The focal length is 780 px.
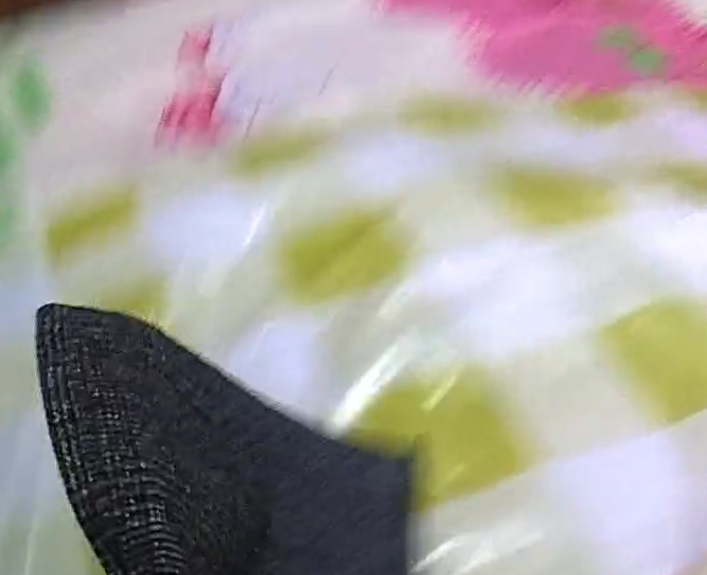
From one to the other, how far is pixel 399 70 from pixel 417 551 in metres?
0.403

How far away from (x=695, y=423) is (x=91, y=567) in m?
0.227

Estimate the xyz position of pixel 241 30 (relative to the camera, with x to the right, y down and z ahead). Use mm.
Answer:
(-91, -236, 698)

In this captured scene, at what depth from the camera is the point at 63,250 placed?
1.362 ft

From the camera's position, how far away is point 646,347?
0.310 m

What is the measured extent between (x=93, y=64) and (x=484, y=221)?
487 millimetres

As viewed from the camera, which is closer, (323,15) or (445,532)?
(445,532)

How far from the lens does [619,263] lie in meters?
0.350

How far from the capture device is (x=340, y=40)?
641mm

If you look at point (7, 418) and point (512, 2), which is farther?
point (512, 2)

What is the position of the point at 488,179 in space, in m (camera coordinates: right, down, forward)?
(0.069, -0.056, 0.402)

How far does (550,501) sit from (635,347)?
0.087 metres

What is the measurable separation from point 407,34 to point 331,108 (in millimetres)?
186

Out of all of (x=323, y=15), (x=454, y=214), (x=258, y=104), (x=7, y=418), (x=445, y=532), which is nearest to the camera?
(x=445, y=532)

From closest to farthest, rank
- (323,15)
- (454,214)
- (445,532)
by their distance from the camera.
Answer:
1. (445,532)
2. (454,214)
3. (323,15)

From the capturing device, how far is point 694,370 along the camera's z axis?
29.9cm

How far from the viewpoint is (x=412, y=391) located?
0.300m

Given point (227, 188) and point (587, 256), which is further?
point (227, 188)

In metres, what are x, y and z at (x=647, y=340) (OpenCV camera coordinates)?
(0.122, 0.016, 0.313)

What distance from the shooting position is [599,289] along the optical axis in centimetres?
33.7

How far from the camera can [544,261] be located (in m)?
0.350

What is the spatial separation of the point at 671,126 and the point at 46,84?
533mm

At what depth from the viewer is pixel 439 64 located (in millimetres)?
583
